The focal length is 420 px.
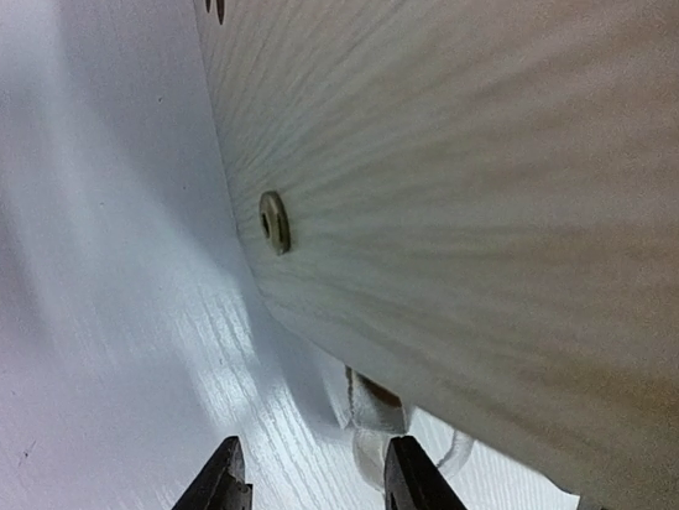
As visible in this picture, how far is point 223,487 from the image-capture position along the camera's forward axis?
74 millimetres

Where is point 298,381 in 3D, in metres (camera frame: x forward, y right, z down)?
(0.133, -0.013, 0.041)

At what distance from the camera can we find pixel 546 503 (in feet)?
0.658

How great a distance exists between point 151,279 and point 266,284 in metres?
0.034

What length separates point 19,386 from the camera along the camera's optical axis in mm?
93

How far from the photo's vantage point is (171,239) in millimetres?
116

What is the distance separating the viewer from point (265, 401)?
128 millimetres

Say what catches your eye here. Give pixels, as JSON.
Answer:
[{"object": "white tie", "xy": [375, 419]}, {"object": "plywood panel", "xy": [496, 198]}]

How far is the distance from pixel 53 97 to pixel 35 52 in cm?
1.8

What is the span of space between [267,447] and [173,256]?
0.068 metres

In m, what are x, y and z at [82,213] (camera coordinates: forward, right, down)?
(0.104, -0.073, -0.011)

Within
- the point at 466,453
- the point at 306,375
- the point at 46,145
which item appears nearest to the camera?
the point at 46,145

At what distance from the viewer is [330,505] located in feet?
0.451

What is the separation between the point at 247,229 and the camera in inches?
4.56

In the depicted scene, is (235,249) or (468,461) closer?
(235,249)

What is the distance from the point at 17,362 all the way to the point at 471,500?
0.632 ft

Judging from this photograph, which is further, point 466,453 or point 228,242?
point 466,453

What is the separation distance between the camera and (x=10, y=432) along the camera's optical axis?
0.297 feet
